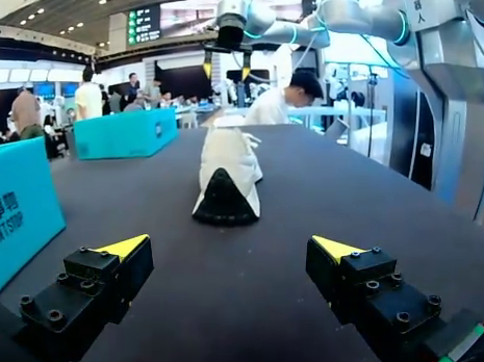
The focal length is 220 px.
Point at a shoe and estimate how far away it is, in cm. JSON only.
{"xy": [227, 202], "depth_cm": 27.1}
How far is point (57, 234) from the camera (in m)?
0.234
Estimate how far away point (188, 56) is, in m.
6.557
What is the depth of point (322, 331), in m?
0.117
